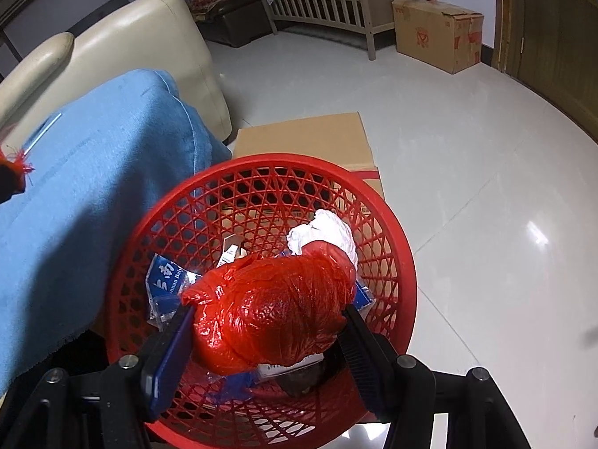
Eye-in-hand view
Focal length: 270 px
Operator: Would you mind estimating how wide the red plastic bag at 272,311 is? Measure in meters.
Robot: ~0.05 meters
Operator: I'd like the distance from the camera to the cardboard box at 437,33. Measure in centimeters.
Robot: ~97 centimeters
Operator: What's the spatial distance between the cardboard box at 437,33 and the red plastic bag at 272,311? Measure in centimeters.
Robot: ~174 centimeters
